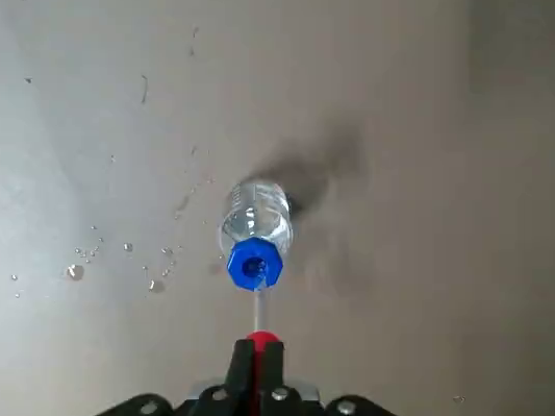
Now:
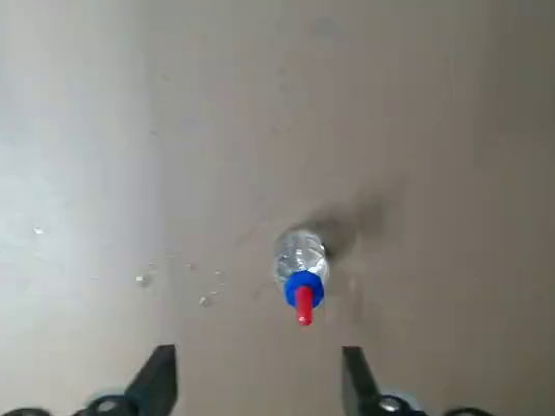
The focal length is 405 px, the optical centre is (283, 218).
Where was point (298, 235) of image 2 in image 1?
[248, 187]
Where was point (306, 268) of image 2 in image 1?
[257, 234]
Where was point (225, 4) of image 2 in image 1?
out of view
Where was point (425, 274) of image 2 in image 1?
[423, 215]
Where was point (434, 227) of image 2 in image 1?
[428, 154]
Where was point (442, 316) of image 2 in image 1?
[449, 262]
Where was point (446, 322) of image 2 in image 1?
[455, 269]
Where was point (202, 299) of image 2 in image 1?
[152, 284]
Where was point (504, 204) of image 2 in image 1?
[517, 110]
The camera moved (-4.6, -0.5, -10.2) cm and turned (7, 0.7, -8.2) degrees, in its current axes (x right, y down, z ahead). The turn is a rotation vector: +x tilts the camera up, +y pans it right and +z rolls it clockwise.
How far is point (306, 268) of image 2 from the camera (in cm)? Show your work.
Match in image 1: (257, 234)
Lens distortion: small
Corrected for the turn = (257, 234) rotated by (-7, -0.7, 8.2) degrees = (246, 280)
Shift in x = 246 - 306 = -60 px
Pixels from centre = 246 - 283 = -37 px
Depth = (focal length * move right - pixels from centre * move ahead) / shift = (405 * (-4.6) - (-37) * (-10.2)) / (-60) = (-1863 - 377.4) / (-60) = -2240.4 / (-60) = 37.3 cm
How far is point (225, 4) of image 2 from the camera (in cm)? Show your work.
Match in image 1: out of view, so can't triangulate
Depth by eye ~ 38.5 cm
